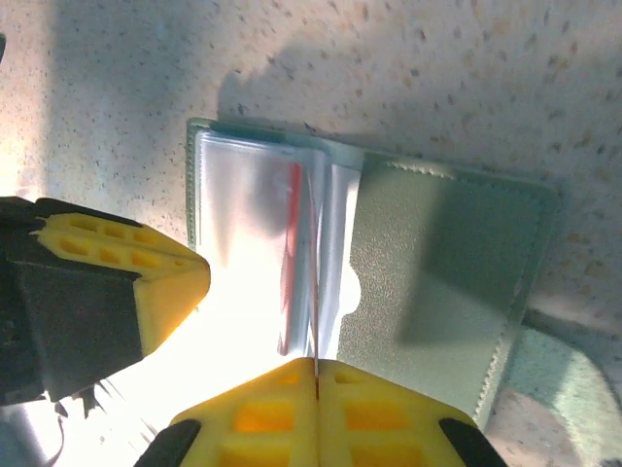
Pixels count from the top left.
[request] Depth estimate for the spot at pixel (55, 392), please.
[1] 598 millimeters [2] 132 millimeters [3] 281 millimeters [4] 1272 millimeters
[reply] 2
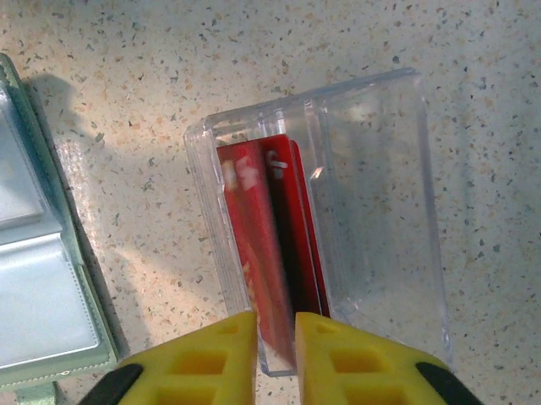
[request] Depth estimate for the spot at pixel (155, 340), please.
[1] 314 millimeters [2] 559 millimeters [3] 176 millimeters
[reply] 3
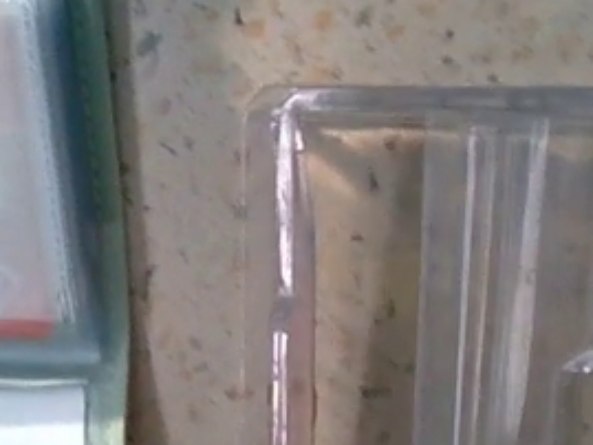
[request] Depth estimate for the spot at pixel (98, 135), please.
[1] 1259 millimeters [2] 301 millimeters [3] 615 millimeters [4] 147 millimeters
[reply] 4
